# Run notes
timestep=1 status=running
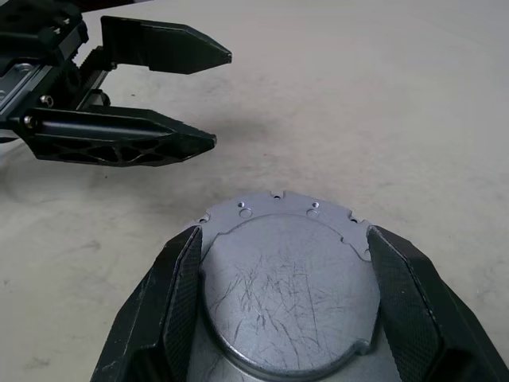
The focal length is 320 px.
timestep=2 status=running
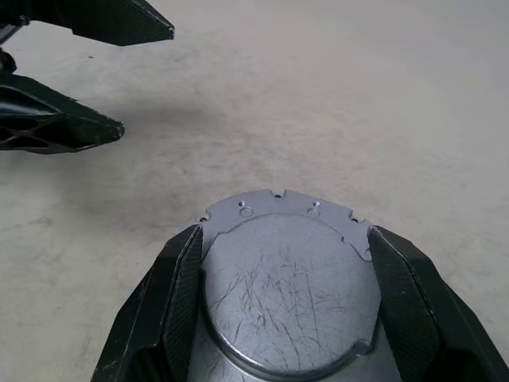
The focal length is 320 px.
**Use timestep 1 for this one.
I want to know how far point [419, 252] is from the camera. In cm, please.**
approximately 8.2 cm

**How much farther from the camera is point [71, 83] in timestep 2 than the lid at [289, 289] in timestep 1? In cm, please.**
13.3 cm

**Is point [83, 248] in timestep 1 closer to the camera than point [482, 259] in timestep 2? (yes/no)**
no

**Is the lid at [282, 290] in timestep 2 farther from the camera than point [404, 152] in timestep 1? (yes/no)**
no

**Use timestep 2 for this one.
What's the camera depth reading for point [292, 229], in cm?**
approximately 10.8 cm

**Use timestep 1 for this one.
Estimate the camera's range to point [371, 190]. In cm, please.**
approximately 17.7 cm

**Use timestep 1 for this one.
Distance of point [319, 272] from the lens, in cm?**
approximately 9.8 cm

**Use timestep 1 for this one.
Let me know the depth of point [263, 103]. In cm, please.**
approximately 25.8 cm

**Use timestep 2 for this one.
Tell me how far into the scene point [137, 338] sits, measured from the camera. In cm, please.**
approximately 6.2 cm

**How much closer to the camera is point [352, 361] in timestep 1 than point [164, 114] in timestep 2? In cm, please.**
11.9 cm

